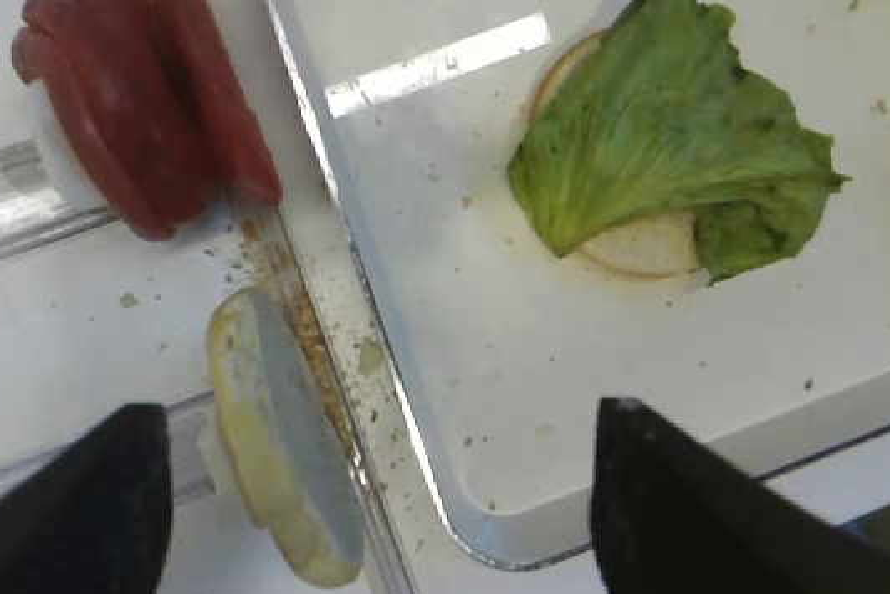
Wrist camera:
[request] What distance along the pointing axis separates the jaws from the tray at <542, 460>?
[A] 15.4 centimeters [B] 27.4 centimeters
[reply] [A] 15.4 centimeters
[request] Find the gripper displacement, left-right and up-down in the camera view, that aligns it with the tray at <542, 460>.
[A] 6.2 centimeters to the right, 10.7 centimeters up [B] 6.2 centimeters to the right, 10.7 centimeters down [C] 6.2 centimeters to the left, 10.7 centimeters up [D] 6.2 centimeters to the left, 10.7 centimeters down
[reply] [B] 6.2 centimeters to the right, 10.7 centimeters down
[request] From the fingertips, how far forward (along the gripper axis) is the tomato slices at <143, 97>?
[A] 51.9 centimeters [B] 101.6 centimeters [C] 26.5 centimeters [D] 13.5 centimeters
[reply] [D] 13.5 centimeters
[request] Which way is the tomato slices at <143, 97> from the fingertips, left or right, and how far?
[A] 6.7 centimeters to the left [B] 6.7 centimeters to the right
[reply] [A] 6.7 centimeters to the left
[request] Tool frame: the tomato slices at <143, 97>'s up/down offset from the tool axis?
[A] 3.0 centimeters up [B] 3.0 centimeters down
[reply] [A] 3.0 centimeters up
